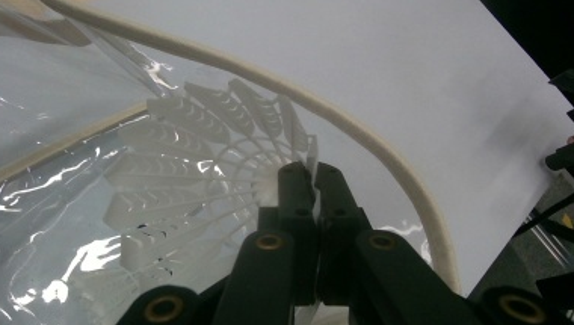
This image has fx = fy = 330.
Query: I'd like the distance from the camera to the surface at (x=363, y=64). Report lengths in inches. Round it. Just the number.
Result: 17
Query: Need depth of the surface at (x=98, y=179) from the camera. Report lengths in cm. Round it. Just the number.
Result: 28
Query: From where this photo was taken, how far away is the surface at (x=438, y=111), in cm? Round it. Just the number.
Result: 45
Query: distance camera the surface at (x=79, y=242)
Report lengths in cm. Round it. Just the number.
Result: 26
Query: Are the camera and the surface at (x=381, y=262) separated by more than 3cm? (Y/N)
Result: Y
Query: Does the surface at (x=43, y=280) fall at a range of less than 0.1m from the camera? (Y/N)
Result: N
